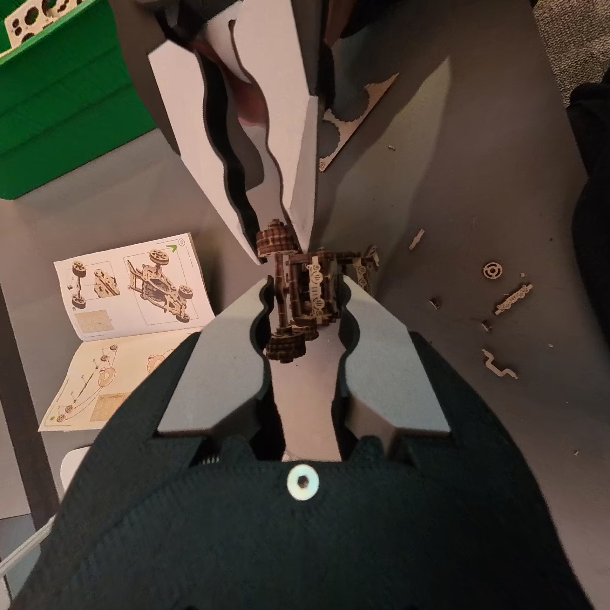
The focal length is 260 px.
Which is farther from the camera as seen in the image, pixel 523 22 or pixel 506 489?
pixel 523 22

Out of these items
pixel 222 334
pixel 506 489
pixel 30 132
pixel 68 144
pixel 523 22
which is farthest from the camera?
pixel 68 144

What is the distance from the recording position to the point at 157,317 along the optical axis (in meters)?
0.248

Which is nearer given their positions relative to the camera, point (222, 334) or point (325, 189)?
point (222, 334)

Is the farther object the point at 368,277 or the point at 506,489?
the point at 368,277

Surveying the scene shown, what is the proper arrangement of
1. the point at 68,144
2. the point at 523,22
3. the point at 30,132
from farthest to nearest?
the point at 68,144
the point at 30,132
the point at 523,22

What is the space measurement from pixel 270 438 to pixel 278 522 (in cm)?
21.5

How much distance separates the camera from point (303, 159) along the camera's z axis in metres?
0.110

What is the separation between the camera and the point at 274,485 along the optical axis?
4.9cm

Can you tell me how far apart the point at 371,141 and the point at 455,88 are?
0.236ft

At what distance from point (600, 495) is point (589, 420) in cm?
5.7

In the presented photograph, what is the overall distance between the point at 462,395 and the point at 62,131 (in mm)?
343

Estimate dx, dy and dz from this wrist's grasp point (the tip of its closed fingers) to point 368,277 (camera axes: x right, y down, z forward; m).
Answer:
(0.049, -0.006, 0.046)

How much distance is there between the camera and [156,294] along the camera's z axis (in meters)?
0.239

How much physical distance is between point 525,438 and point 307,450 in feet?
0.583

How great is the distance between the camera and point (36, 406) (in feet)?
0.969

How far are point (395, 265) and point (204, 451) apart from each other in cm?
19.7

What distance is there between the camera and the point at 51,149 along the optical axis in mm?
237

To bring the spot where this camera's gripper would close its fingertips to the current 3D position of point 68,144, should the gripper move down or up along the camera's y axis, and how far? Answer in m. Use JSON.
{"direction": "up", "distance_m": 0.133}

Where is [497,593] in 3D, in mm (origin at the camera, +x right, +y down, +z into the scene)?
(28, 42, 37)

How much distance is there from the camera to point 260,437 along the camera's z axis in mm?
236

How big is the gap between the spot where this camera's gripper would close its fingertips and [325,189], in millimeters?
114

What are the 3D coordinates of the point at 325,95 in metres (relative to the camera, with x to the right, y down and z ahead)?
(0.010, -0.100, 0.122)

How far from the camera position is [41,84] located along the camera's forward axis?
0.178 metres

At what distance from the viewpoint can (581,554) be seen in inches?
7.76

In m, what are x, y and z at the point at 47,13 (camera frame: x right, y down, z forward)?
(-0.258, -0.293, 0.257)

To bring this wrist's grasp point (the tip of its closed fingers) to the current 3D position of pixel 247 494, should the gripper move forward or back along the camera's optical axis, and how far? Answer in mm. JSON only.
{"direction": "back", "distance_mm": 104}
